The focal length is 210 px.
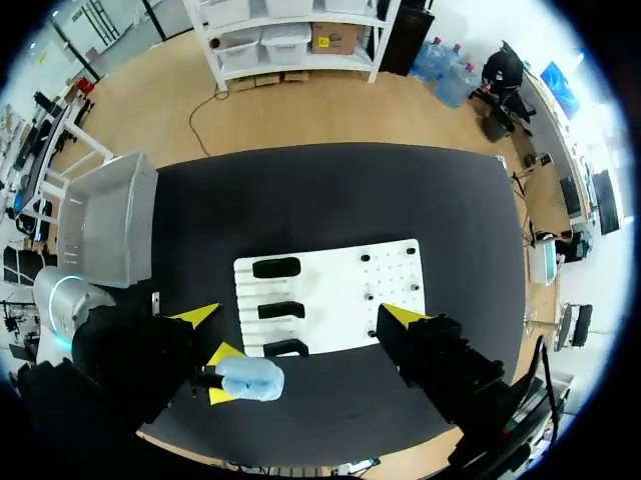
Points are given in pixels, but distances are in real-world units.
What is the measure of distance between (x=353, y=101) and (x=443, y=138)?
72.0 centimetres

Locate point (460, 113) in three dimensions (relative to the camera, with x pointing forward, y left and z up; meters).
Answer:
(1.271, -1.331, 1.056)

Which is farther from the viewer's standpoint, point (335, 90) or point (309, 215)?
point (335, 90)

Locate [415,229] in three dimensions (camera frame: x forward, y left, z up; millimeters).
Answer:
(330, -182, 7)

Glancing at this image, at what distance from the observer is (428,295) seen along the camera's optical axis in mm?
309

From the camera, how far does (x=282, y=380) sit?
13.6 centimetres

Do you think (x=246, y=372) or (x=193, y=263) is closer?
(x=246, y=372)

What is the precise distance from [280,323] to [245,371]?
17.6 centimetres

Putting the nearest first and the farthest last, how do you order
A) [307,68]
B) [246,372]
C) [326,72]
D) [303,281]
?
[246,372] < [303,281] < [307,68] < [326,72]

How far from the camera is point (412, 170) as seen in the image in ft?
1.146

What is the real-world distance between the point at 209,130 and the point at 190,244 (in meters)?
1.237

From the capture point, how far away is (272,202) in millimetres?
337

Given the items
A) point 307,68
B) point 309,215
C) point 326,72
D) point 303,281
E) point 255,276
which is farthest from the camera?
point 326,72

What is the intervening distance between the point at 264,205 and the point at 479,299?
449 millimetres

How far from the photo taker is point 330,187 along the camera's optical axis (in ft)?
1.123

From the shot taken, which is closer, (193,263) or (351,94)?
(193,263)

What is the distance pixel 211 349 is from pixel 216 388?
0.103m

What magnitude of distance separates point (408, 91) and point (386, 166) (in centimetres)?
154.3

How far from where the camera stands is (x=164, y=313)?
0.299 meters

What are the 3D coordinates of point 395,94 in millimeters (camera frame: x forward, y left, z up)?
(1275, -669, 1076)

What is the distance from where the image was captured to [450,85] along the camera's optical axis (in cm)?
110.1

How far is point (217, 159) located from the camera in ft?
1.154

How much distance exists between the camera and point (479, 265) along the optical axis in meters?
0.318
